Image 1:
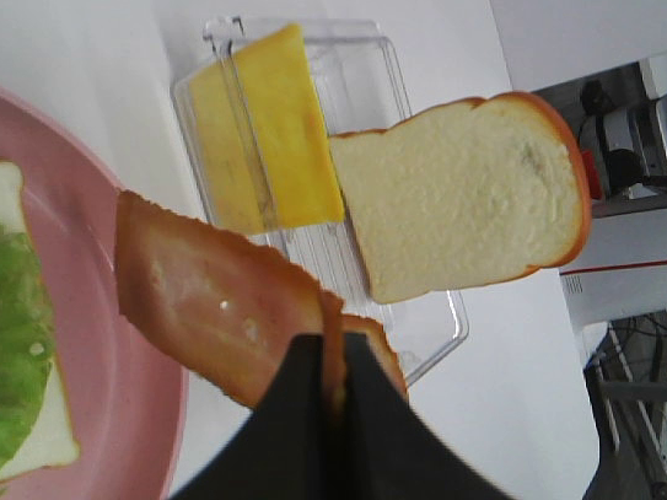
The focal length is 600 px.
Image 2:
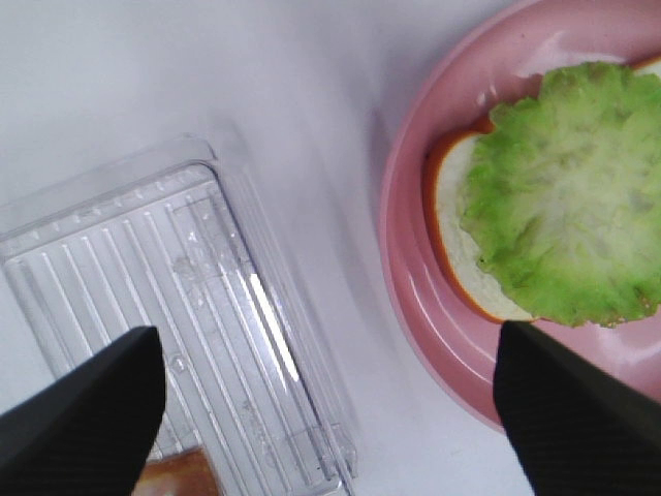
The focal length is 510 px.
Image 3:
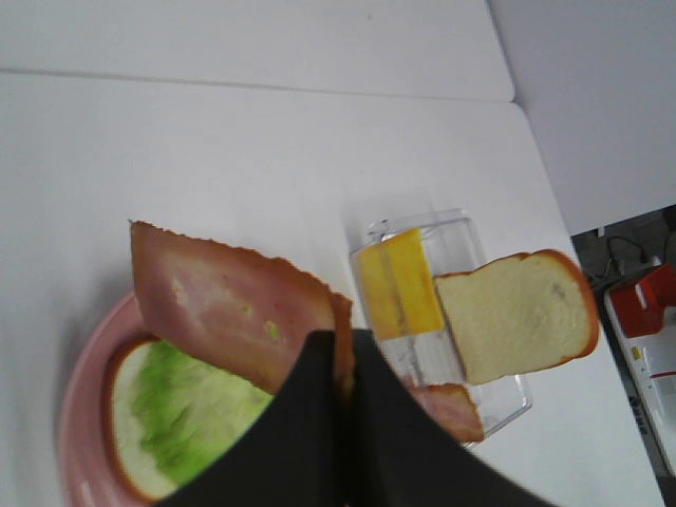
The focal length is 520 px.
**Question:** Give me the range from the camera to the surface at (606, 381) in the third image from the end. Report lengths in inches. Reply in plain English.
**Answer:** About 113.6in from the camera.

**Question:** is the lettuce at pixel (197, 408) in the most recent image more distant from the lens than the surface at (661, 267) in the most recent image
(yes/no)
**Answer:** no

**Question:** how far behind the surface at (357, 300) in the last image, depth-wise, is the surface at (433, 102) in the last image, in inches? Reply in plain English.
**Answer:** Close to 6.6in.

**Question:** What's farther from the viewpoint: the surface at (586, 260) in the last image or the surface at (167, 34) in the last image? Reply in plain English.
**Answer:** The surface at (586, 260) in the last image is the farther one.

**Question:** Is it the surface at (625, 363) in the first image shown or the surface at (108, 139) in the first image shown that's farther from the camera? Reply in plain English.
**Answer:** The surface at (625, 363) in the first image shown, by depth.

